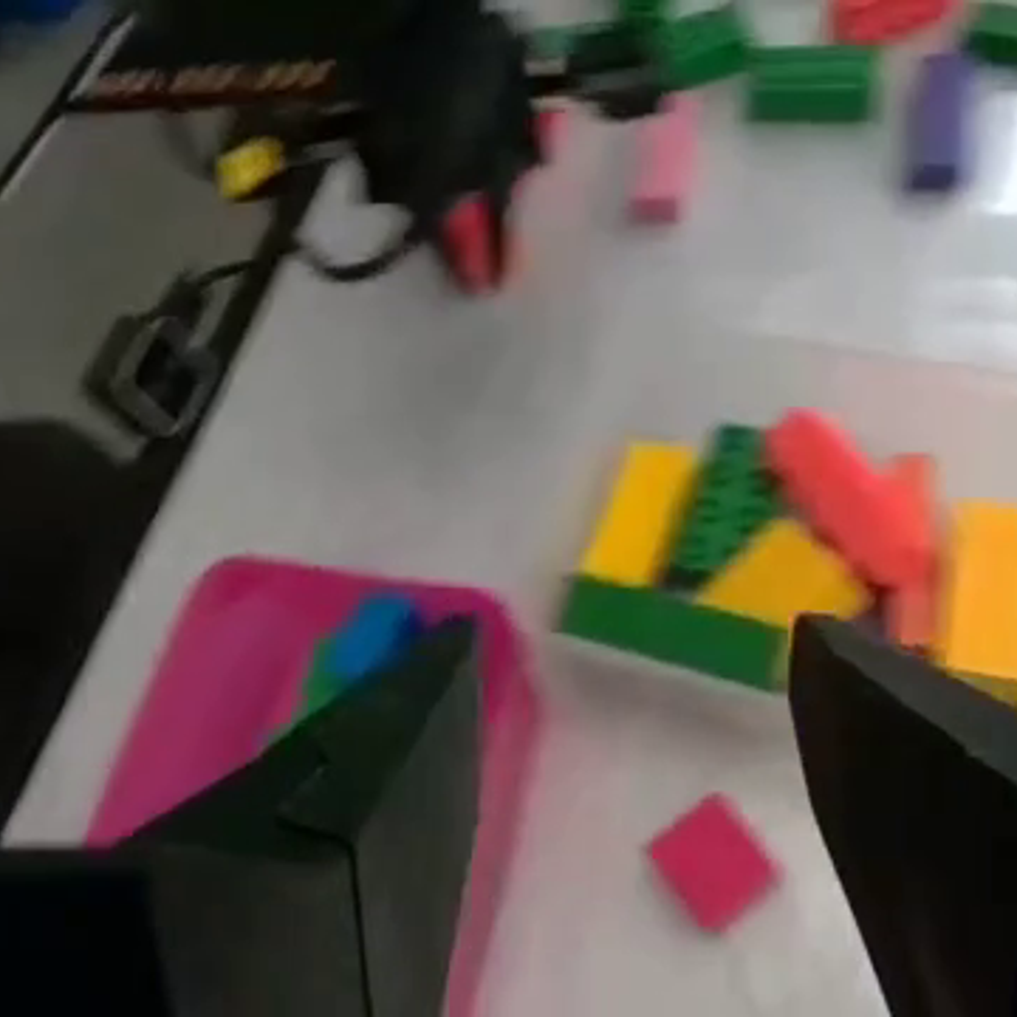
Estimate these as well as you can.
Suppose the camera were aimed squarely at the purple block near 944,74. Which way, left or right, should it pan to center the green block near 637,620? left
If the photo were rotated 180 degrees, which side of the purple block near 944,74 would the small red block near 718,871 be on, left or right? right
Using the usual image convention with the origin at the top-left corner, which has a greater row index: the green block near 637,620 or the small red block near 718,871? the small red block
